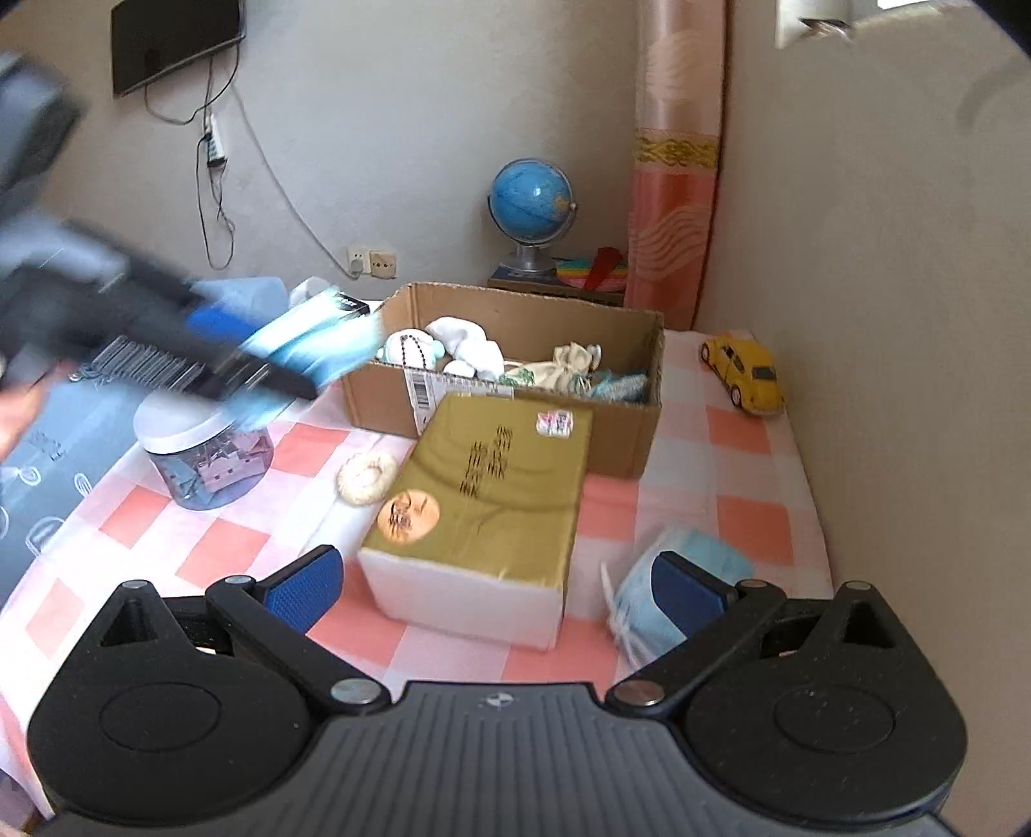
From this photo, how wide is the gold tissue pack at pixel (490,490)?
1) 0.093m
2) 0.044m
1
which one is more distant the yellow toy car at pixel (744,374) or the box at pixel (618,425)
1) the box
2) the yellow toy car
2
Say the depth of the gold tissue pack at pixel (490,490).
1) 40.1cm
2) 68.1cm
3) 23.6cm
3
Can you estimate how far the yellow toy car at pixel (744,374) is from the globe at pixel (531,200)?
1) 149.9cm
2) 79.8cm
2
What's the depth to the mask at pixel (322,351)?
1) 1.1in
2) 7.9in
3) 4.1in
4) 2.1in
2
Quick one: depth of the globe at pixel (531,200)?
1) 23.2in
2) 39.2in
2
